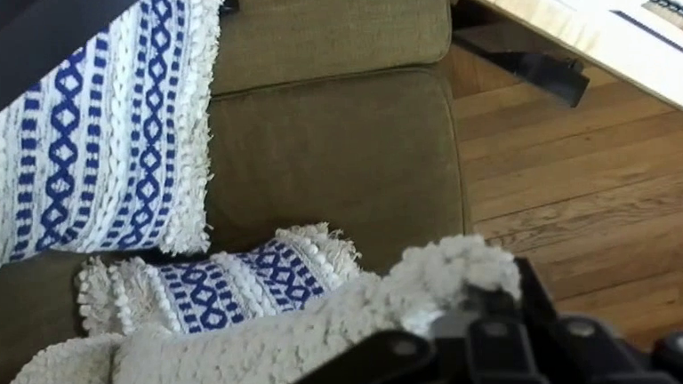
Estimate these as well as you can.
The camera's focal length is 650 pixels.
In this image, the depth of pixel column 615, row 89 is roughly 164 cm.
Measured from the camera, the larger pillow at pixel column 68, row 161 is 82 cm away.
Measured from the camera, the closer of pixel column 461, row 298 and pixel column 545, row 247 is pixel column 461, row 298.
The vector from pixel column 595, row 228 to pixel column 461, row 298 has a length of 169 cm.
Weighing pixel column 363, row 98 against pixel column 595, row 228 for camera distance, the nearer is pixel column 363, row 98.
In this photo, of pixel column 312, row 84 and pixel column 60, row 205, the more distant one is pixel column 312, row 84.
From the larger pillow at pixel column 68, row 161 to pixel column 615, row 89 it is 134 cm.
